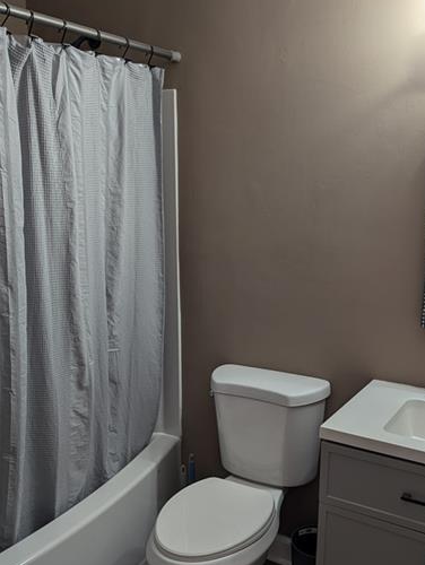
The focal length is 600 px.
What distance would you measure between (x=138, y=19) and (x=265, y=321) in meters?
1.30

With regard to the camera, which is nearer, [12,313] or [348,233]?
[12,313]

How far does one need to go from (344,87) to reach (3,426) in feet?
5.14

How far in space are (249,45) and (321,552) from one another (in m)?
1.75

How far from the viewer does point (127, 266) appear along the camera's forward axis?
2.24 metres

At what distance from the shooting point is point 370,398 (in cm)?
195

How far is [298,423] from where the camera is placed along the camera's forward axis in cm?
214

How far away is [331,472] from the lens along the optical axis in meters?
1.74

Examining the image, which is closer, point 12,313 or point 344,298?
point 12,313

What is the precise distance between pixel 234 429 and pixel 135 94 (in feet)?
4.25

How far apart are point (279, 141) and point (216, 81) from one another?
0.35 m

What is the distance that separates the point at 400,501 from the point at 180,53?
179 cm

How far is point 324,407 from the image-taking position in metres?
2.22

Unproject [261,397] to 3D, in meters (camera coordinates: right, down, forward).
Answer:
(0.18, 0.42, 2.15)

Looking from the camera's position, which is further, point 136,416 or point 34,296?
point 136,416

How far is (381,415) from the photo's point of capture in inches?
71.4

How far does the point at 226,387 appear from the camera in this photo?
223cm

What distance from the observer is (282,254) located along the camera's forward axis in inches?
89.8

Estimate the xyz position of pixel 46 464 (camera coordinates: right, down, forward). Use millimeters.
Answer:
(-561, 619, 1995)

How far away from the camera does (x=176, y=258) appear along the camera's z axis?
250 centimetres

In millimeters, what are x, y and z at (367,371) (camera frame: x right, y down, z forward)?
(564, 322, 2154)
